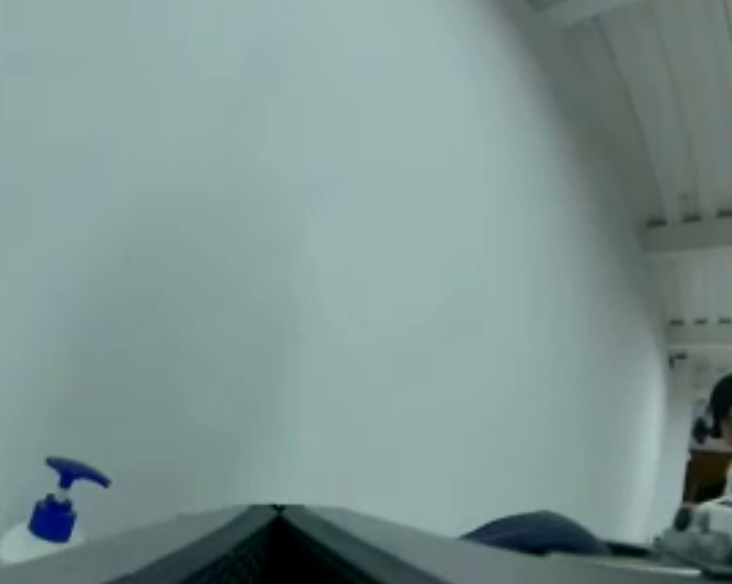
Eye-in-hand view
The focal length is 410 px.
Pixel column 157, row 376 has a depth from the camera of 35.7 centimetres.
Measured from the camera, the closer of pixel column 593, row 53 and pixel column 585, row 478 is pixel column 585, row 478.
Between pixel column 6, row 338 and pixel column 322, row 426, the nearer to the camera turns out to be pixel column 6, row 338.
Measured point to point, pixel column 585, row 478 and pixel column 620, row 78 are 182.0 centimetres apart.
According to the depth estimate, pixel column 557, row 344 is 105.5 centimetres from the camera.
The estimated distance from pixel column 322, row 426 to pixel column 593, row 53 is 217.2 centimetres.
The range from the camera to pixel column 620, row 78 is 184.9 centimetres.
